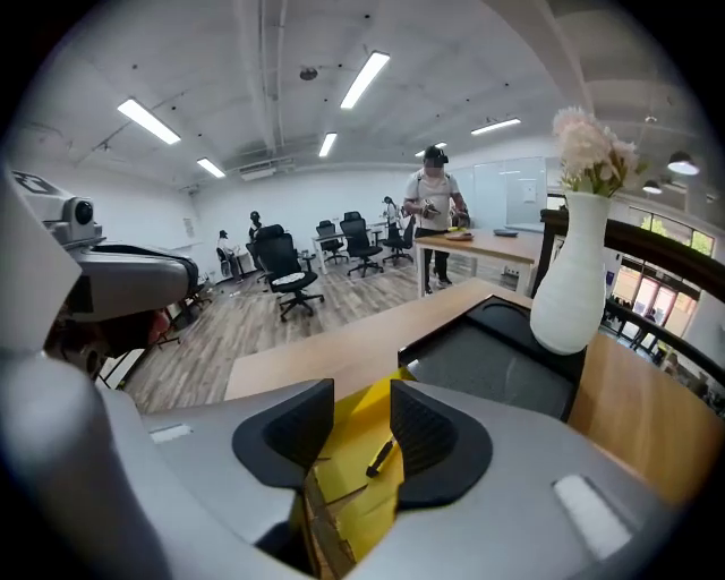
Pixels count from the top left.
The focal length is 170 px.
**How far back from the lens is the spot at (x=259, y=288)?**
3.45 m

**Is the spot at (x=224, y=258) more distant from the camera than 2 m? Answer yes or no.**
yes

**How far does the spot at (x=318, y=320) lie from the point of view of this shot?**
1.98 m

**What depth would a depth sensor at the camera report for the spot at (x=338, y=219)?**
5.10 m

